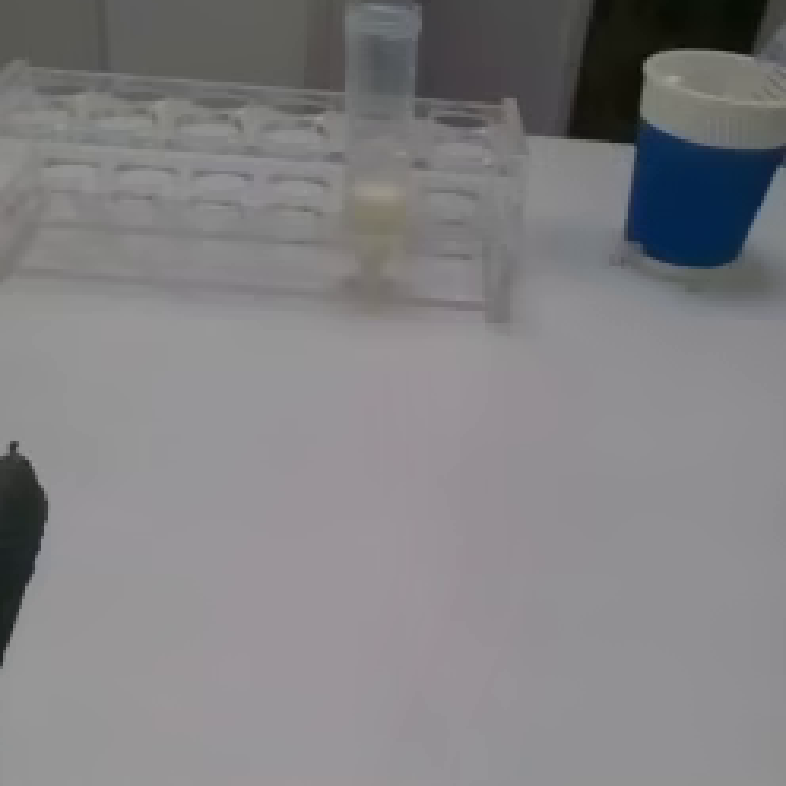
The span of the blue cup seen at x=724, y=96 from edge to edge is 0.063 m.
Measured from the camera, the blue cup seen at x=724, y=96 is 0.487 m away.
The span of the blue cup seen at x=724, y=96 along its longest direction is 0.101 m.
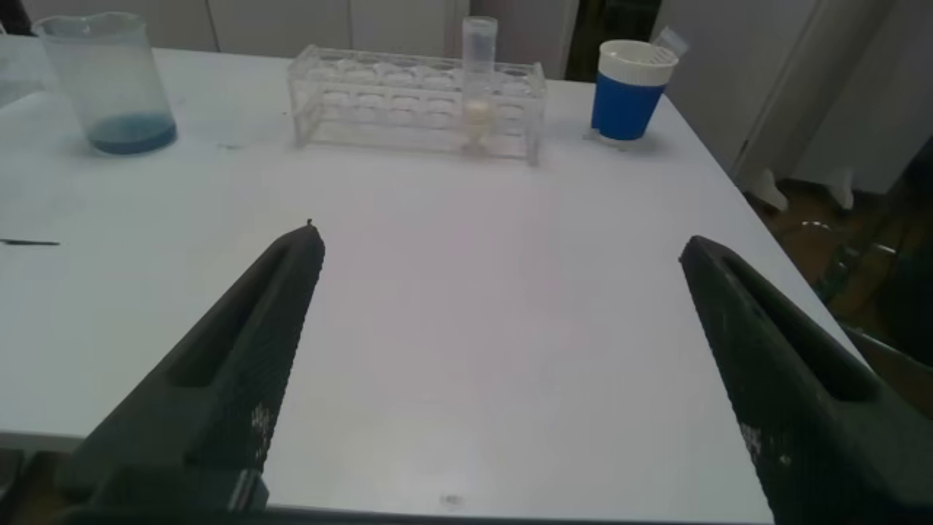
The span of the blue-and-white paper cup seen at x=636, y=63 from edge to edge is 0.062 m.
Measured from the camera, the blue-and-white paper cup seen at x=636, y=63 is 0.448 m away.
The span of the blue-and-white paper cup seen at x=636, y=63 along its longest direction is 0.100 m.
